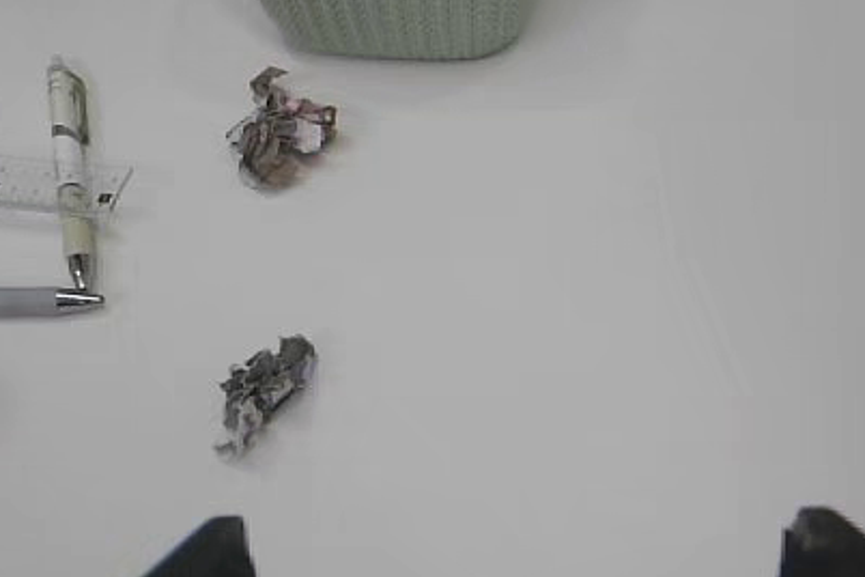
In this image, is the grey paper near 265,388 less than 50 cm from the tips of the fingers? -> Yes.
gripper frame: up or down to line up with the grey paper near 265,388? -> Down.
